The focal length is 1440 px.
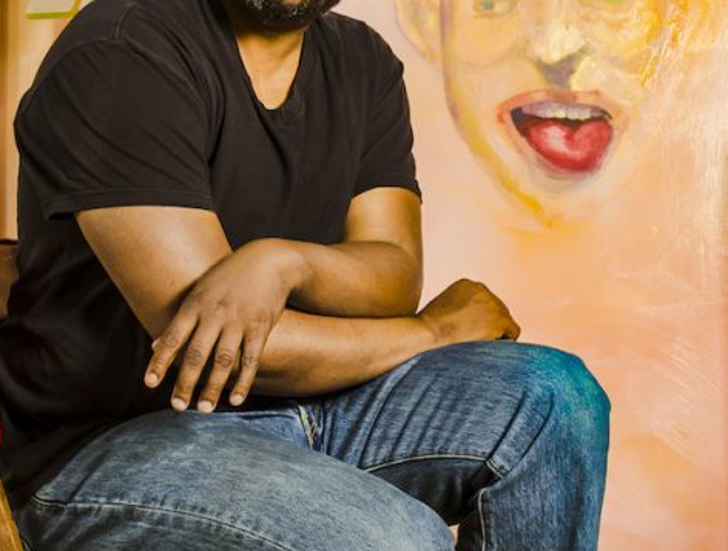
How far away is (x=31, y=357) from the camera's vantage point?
131 cm

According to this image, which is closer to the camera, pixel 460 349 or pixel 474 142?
pixel 460 349

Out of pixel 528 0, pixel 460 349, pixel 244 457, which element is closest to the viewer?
pixel 244 457

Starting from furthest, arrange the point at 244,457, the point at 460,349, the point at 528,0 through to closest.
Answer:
the point at 528,0 → the point at 460,349 → the point at 244,457

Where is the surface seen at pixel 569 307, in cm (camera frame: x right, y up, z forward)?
(30, -5, 209)

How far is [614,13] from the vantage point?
2.04 meters

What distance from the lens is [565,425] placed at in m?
1.29

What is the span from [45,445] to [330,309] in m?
0.29

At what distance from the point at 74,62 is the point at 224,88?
0.15 metres

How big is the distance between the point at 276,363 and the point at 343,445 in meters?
0.14

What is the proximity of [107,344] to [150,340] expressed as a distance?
0.04m

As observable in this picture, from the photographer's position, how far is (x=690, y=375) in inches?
81.7

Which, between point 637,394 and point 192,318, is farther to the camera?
point 637,394

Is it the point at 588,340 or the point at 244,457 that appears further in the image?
the point at 588,340

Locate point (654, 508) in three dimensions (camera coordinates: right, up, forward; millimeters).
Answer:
(418, -335, 2086)

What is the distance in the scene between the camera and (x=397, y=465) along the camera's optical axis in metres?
1.33

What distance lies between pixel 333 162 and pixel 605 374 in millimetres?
777

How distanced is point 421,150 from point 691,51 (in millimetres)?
410

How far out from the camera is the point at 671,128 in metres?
2.05

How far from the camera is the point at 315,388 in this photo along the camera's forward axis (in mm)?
1333

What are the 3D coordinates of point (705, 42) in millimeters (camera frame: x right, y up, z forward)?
(487, 332, 2041)

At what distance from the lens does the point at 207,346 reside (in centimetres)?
119

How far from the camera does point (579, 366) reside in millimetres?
1362
